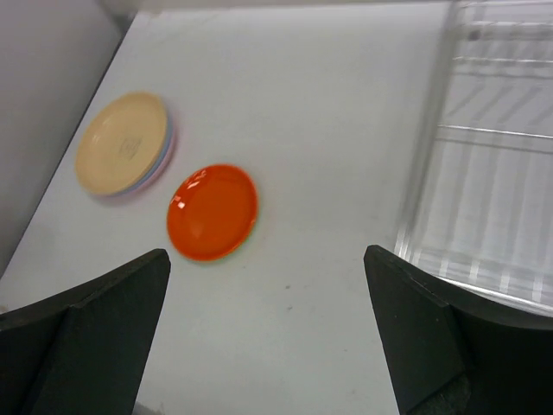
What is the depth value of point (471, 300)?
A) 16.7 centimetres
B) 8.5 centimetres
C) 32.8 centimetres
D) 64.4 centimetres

B) 8.5 centimetres

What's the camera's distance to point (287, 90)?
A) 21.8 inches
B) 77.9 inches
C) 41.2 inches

A) 21.8 inches

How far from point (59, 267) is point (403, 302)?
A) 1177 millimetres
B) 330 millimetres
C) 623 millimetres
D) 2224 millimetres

C) 623 millimetres

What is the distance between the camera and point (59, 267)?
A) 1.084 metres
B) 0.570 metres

B) 0.570 metres

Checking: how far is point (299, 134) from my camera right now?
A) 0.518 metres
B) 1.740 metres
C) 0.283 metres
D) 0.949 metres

A) 0.518 metres

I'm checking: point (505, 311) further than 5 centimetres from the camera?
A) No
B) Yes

B) Yes

